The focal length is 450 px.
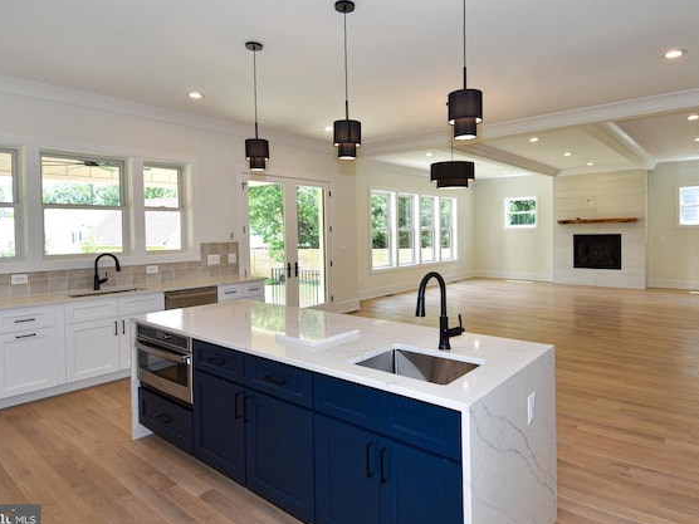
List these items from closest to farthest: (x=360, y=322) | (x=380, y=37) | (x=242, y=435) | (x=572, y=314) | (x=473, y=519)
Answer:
(x=473, y=519) → (x=242, y=435) → (x=360, y=322) → (x=380, y=37) → (x=572, y=314)

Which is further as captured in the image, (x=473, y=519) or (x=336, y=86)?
(x=336, y=86)

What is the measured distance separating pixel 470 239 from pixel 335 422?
1178 cm

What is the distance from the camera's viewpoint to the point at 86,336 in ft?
13.7

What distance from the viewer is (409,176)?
10443 mm

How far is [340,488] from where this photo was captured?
192 centimetres

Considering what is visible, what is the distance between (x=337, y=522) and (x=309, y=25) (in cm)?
306

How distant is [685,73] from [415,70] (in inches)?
100

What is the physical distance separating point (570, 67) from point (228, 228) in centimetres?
423

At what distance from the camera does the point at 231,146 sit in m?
5.95

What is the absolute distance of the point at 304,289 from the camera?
277 inches

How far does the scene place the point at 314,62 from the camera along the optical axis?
3.90 meters

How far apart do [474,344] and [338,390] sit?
73 cm

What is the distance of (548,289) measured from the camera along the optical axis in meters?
10.4

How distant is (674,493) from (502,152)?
672 cm

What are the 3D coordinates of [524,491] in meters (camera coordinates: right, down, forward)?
(0.72, 0.94, 1.85)

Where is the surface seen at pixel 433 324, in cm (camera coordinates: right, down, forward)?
(125, 94, 678)

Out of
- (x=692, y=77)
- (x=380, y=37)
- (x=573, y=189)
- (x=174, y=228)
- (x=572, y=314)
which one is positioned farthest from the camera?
(x=573, y=189)

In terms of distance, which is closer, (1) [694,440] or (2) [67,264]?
(1) [694,440]

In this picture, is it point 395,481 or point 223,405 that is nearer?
point 395,481

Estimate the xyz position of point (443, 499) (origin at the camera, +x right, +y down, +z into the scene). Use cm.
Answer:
(32, 82, 157)

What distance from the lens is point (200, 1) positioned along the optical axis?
113 inches

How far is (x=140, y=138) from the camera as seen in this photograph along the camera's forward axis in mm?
5039
